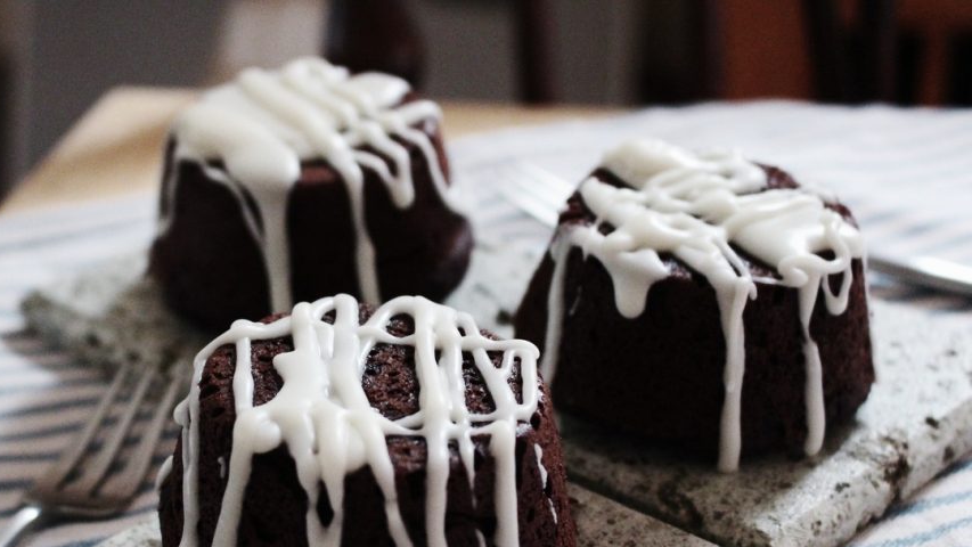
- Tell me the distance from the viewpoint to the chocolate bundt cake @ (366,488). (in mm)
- ~400 millimetres
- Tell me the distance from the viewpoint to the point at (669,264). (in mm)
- ~469 millimetres
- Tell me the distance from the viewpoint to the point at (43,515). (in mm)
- ~485 millimetres
